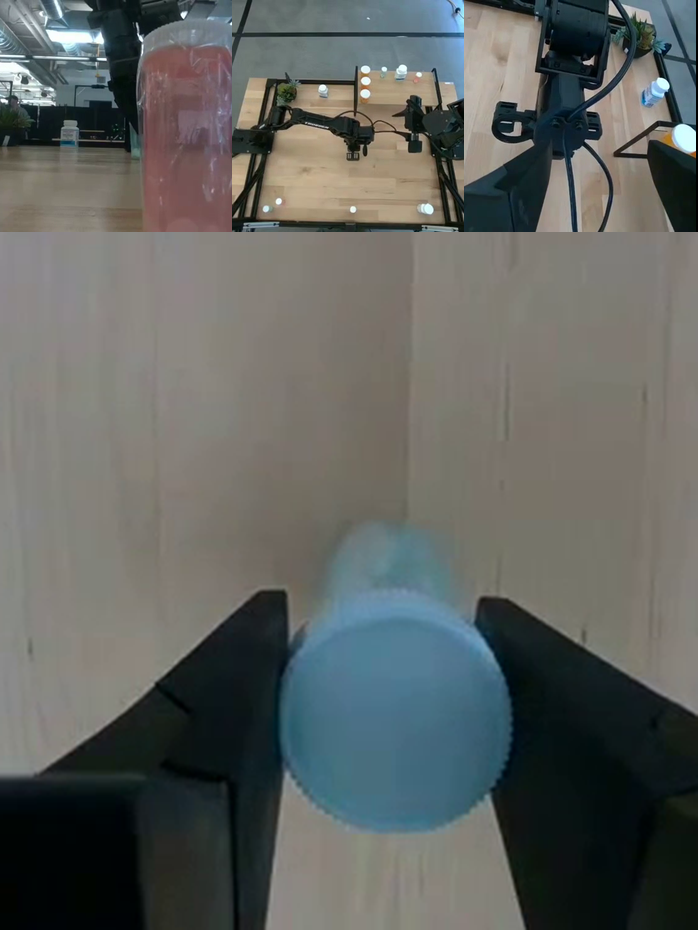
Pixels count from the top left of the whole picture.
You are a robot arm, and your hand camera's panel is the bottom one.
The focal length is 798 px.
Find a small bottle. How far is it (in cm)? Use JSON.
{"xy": [387, 710], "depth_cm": 8.6}
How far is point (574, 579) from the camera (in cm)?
14.9
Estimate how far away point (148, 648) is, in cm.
15.2
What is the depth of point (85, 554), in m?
0.150
